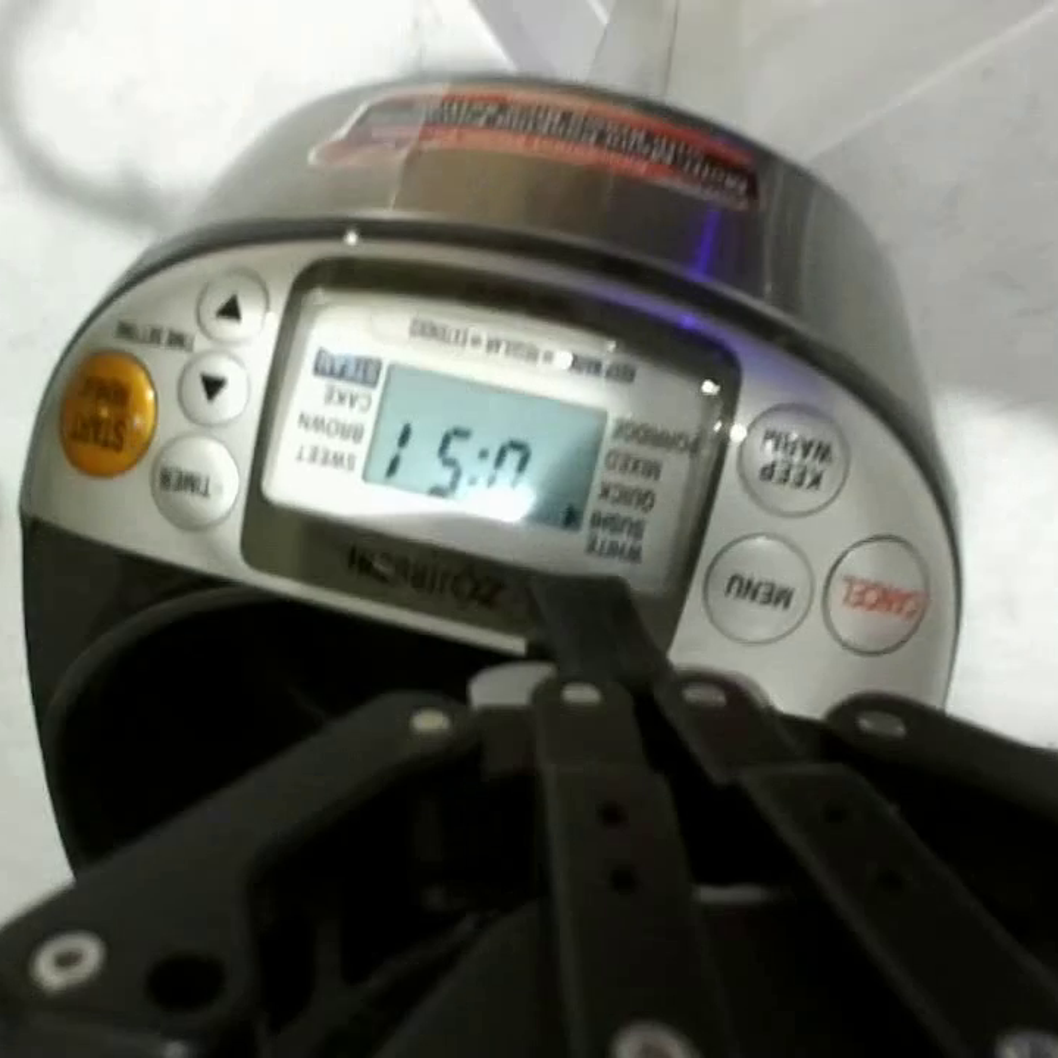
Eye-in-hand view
* **width of the display at (479, 445) (centimeters):** 2
* **the display at (479, 445) longest dimension (centimeters):** 4
* **the display at (479, 445) ↔ the orange button at (108, 409) distance (centimeters):** 7
